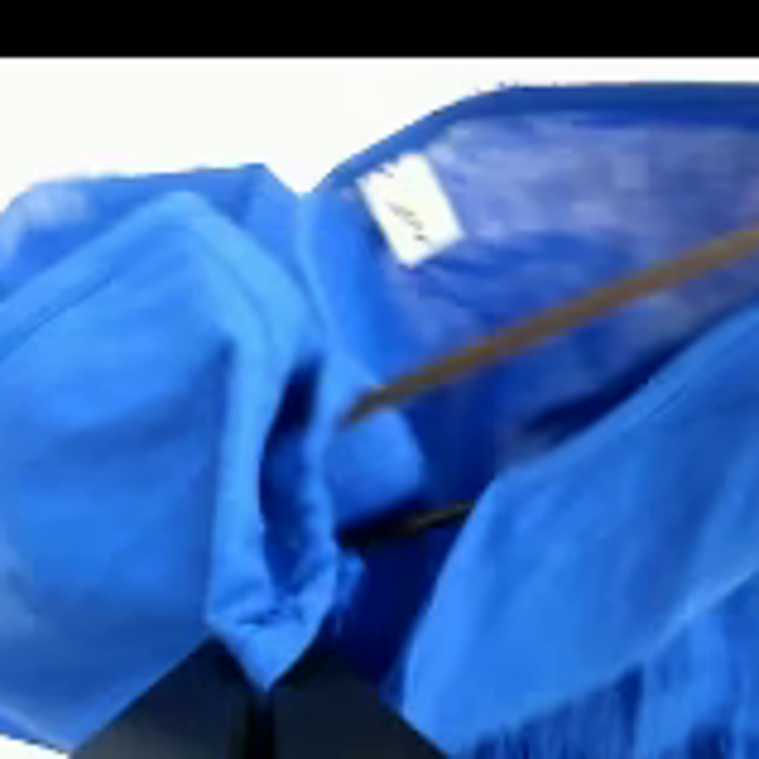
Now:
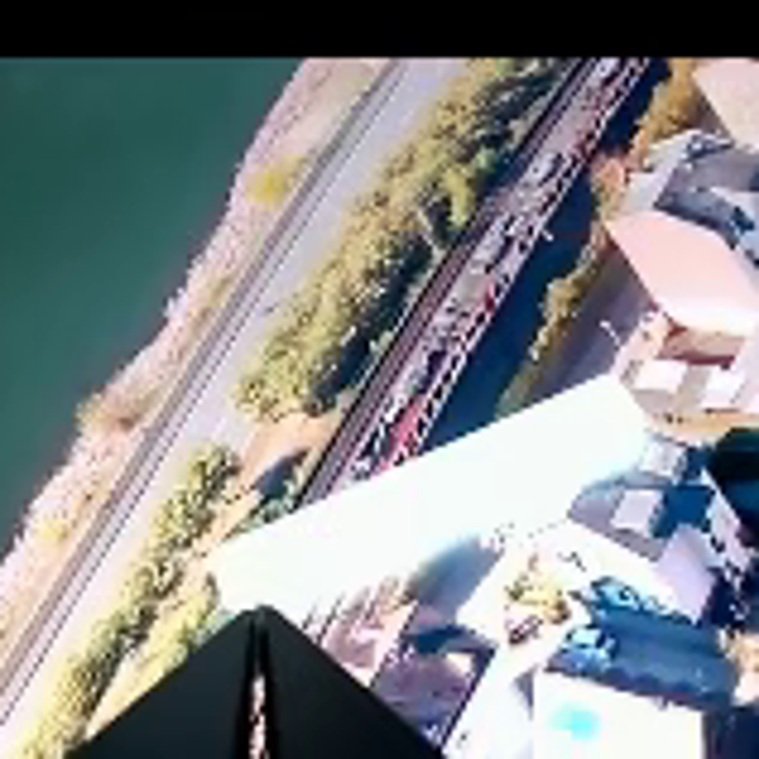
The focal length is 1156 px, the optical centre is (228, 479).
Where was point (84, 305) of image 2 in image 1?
out of view
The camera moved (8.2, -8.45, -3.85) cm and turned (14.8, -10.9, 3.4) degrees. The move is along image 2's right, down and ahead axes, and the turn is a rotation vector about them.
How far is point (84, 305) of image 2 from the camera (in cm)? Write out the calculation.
Same point in image 1: out of view, so can't triangulate
Depth by eye: about 68.5 cm
